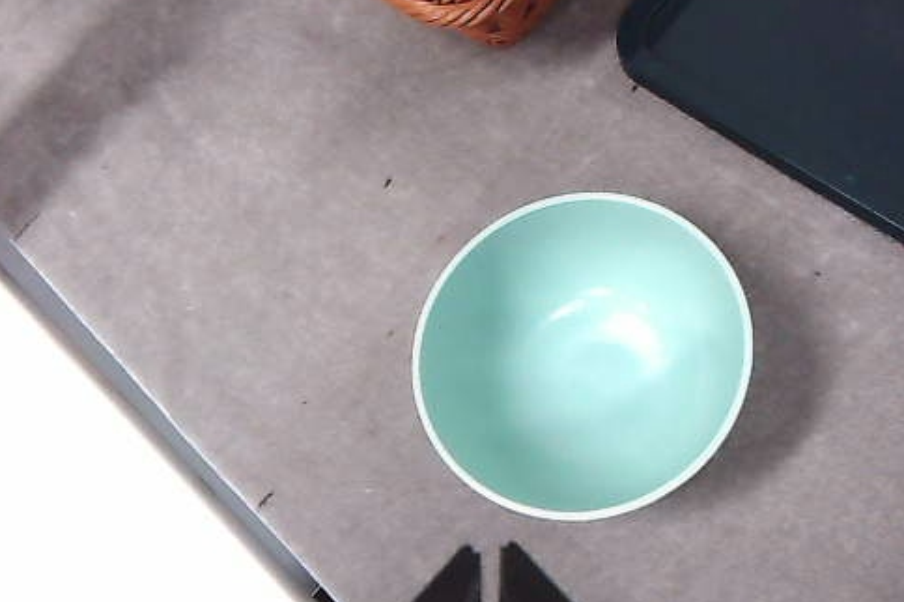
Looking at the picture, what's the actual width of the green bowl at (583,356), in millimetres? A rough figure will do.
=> 116 mm
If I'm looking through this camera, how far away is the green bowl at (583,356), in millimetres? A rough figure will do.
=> 345 mm
